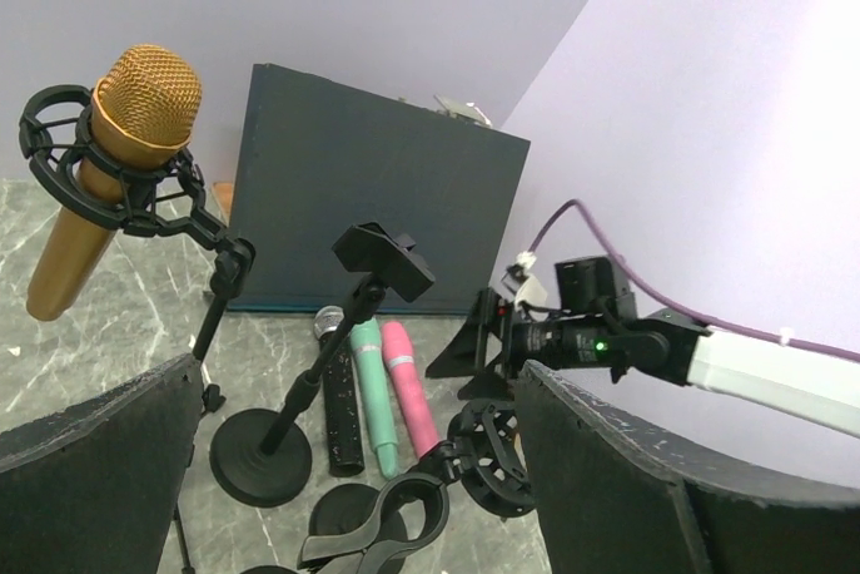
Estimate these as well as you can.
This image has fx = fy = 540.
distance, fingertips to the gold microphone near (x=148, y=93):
190 millimetres
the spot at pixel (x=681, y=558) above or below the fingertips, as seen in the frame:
below
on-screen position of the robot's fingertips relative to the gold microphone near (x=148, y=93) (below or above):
below
